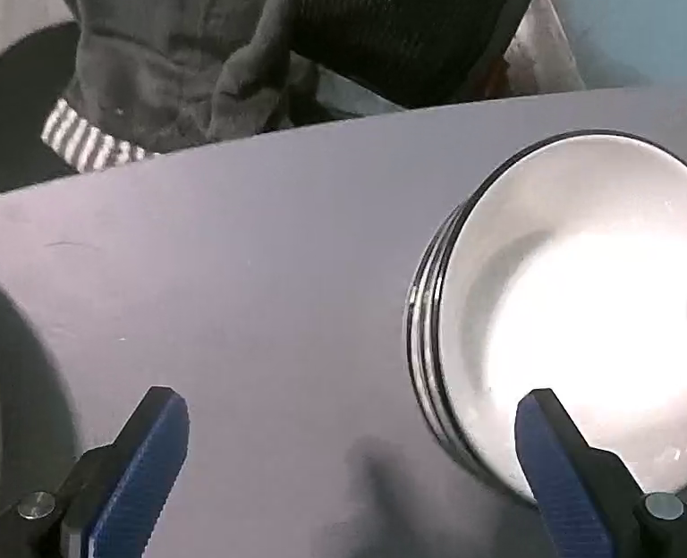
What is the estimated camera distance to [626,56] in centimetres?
45.9

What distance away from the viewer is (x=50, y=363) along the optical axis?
0.205 metres

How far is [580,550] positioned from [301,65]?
1.510 feet

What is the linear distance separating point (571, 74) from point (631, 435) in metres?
0.517

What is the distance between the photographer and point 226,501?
206 millimetres

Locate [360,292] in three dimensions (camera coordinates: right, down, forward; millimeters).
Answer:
(7, 6, 219)

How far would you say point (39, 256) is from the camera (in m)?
0.209

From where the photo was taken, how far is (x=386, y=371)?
0.217 m

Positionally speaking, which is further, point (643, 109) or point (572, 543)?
point (643, 109)

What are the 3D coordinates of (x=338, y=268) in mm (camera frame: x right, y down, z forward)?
(-2, -4, 220)

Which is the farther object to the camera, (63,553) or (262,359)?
(262,359)

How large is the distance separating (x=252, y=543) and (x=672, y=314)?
0.183 metres

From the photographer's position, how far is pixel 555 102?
0.236 m

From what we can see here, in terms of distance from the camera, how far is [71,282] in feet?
0.687

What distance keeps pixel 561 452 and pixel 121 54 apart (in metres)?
0.451

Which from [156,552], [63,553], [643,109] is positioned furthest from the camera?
[643,109]

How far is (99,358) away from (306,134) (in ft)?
0.416

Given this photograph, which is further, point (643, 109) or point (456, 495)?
point (643, 109)

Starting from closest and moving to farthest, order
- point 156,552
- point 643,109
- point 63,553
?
point 63,553 < point 156,552 < point 643,109

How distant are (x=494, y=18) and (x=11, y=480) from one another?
0.299 meters

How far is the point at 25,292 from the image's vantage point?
0.207 m

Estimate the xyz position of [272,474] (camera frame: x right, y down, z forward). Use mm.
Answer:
(-28, 78, 209)

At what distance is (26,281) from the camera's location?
20.7 cm
